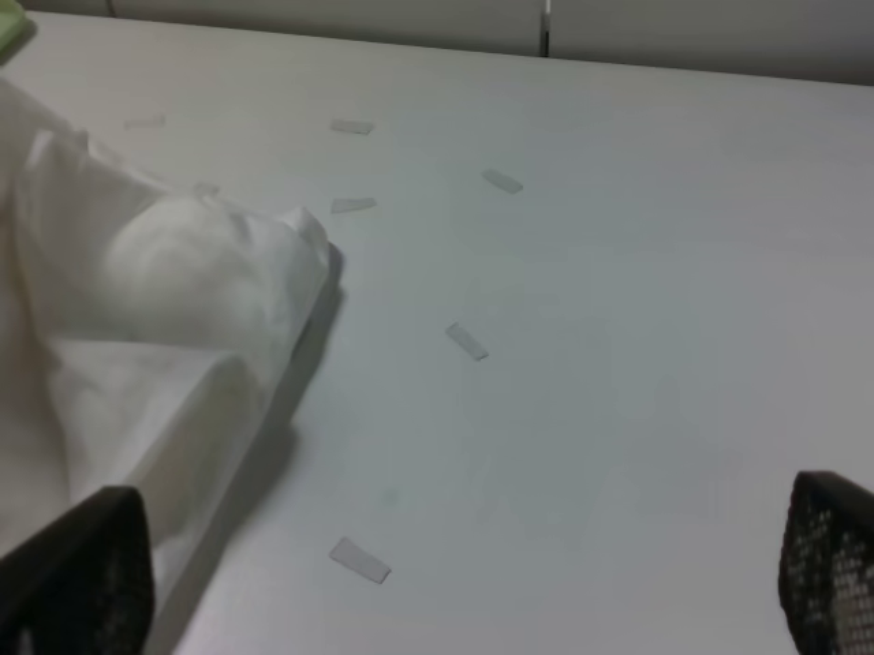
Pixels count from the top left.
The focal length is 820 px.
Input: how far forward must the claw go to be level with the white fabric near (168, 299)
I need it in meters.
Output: That'd be 0.31 meters.
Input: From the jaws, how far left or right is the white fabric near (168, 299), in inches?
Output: 6 inches left or so.
